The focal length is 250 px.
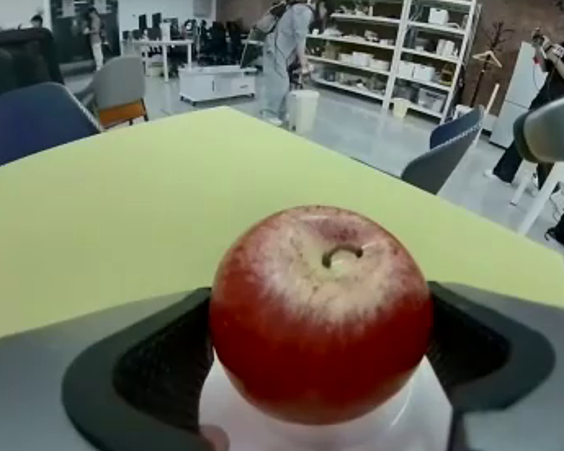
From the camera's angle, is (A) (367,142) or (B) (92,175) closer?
(B) (92,175)

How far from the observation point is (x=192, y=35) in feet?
12.67

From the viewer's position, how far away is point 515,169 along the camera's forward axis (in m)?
1.81

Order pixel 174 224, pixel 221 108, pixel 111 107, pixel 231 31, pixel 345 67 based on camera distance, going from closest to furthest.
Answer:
pixel 174 224, pixel 221 108, pixel 111 107, pixel 345 67, pixel 231 31

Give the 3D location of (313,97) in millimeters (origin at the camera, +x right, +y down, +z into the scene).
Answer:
(287, -1239, 2153)

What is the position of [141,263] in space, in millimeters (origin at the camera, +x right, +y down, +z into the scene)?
(-104, 31, 178)

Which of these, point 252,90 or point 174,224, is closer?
point 174,224

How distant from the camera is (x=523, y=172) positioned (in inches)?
82.51

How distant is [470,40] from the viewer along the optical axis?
2.32 m

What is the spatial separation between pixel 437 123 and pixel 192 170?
4102mm

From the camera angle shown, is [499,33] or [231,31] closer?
[499,33]

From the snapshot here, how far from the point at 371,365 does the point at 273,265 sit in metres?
0.05

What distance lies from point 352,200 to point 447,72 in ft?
13.09

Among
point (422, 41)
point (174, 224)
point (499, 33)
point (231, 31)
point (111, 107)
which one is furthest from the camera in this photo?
point (231, 31)

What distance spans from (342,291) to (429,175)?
0.66 metres

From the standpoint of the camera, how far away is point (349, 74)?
3.85 m

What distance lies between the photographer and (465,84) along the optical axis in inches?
108.76

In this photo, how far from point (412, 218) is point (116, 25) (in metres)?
7.46

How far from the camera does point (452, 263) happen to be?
18.7 centimetres

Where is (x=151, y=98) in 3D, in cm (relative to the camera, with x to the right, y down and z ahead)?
(-192.6, -171.3, 304.0)

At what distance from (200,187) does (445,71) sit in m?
4.08

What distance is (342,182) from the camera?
27.7 centimetres

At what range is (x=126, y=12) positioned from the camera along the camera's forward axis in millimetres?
4109
